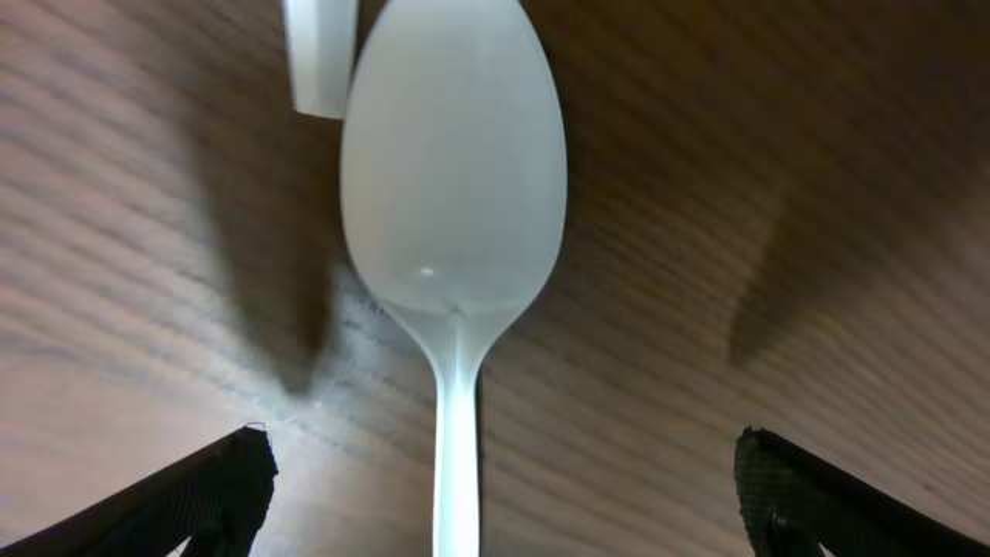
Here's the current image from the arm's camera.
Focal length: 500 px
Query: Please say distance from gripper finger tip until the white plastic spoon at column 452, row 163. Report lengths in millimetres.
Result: The gap is 55 mm.
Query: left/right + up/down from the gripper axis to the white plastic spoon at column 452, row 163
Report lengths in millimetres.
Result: It's 7 mm left and 52 mm up in the gripper's frame.
